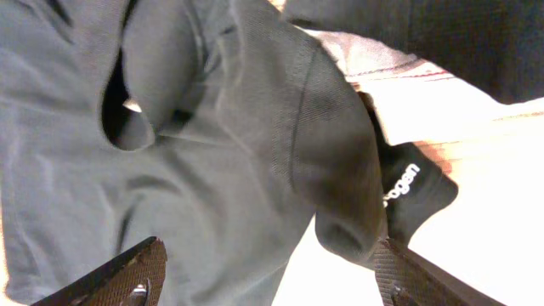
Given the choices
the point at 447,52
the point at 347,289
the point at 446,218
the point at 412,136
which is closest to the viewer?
the point at 447,52

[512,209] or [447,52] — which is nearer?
[447,52]

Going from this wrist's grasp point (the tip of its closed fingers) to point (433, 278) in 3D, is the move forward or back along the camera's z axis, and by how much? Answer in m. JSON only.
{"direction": "back", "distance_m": 0.031}

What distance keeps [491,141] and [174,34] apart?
0.758 feet

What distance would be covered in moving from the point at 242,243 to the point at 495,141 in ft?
0.704

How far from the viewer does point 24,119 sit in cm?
32.1

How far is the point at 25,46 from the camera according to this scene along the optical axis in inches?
11.41

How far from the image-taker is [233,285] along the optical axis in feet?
0.924

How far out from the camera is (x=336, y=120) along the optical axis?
0.147m

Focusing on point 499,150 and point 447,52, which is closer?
point 447,52

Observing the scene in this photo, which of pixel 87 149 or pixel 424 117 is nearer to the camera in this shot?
pixel 424 117

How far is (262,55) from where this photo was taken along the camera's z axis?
14.8 centimetres

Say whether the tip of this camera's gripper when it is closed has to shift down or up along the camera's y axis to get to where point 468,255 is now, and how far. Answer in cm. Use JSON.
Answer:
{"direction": "down", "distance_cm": 4.1}

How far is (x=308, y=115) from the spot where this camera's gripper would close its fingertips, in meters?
0.077

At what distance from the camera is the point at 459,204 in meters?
0.192

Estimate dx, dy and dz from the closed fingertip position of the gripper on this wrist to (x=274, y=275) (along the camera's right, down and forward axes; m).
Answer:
(0.005, 0.083, 0.167)

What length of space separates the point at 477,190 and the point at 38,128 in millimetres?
433

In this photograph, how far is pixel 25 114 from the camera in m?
0.318

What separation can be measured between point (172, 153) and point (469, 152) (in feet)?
0.786

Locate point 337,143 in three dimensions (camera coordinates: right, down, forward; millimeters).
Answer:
(37, -5, 148)

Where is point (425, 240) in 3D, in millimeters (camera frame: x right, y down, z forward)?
(117, 67, 206)

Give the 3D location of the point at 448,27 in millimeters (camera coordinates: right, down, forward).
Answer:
(41, -29, 63)

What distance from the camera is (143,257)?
0.079 metres

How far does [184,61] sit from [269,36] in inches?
3.39

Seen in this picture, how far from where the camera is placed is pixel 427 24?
6.3 cm

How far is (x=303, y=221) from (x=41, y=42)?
31.9cm

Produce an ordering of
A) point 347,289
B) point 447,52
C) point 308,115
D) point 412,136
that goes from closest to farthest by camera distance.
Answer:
point 447,52
point 308,115
point 412,136
point 347,289
